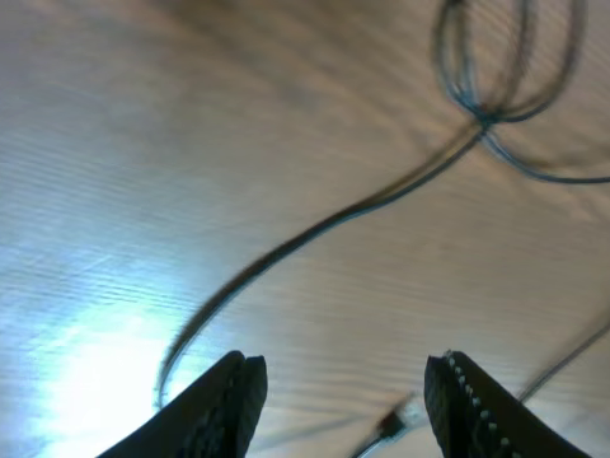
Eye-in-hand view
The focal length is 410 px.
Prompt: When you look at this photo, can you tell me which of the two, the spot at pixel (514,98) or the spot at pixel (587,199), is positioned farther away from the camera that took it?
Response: the spot at pixel (587,199)

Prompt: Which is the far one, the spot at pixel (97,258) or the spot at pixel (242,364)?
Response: the spot at pixel (97,258)

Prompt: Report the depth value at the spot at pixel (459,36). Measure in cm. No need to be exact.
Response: 23cm

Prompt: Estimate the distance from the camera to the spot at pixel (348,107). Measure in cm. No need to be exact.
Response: 22cm

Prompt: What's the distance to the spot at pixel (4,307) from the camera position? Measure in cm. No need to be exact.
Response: 19cm

